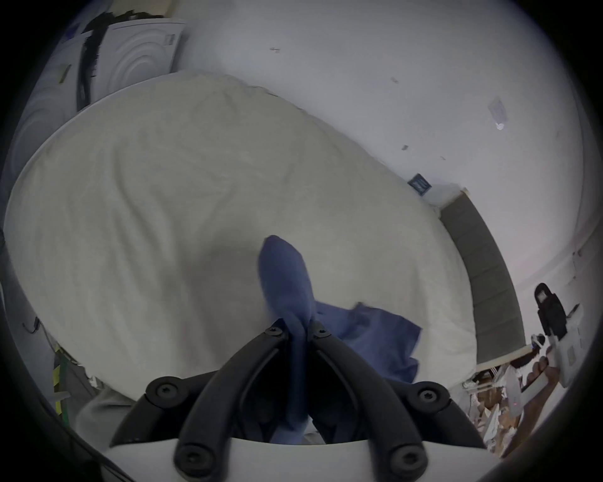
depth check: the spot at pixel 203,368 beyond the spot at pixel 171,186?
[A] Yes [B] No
[B] No
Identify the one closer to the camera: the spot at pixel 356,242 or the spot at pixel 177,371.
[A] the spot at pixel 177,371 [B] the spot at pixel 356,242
[A] the spot at pixel 177,371
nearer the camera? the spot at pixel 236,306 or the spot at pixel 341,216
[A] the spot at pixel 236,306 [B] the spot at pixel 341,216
[A] the spot at pixel 236,306
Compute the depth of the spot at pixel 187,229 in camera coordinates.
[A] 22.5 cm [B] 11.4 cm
[A] 22.5 cm
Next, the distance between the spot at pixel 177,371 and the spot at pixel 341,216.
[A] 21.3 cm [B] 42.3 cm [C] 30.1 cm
[B] 42.3 cm
